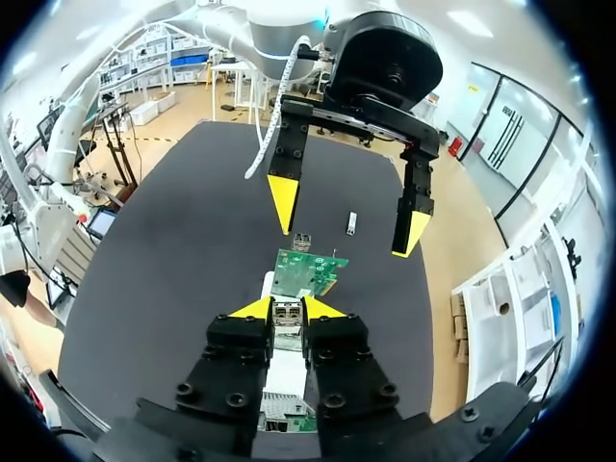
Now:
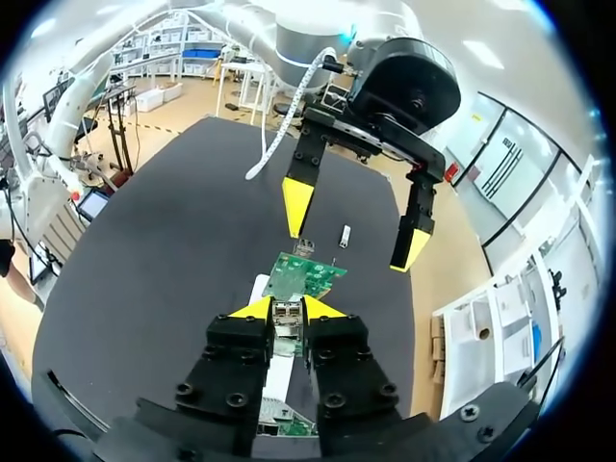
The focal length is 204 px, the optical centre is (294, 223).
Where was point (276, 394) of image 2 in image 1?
[291, 389]
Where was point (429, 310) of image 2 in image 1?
[448, 288]
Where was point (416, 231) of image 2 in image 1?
[414, 213]
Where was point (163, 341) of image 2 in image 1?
[179, 346]
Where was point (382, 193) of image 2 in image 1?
[387, 176]
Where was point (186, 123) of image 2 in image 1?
[182, 131]
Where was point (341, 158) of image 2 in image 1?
[342, 145]
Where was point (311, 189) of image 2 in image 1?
[295, 183]
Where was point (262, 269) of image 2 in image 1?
[267, 267]
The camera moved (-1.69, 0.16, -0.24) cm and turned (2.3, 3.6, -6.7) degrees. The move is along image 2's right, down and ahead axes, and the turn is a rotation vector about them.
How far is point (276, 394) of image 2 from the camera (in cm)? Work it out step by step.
Match in image 1: (291, 389)
Lens distortion: too large to triangulate
Depth by eye ≈ 20.0 cm
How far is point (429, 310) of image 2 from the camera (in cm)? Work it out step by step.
Match in image 1: (448, 288)
Lens distortion: too large to triangulate
Depth by eye ≈ 127.3 cm
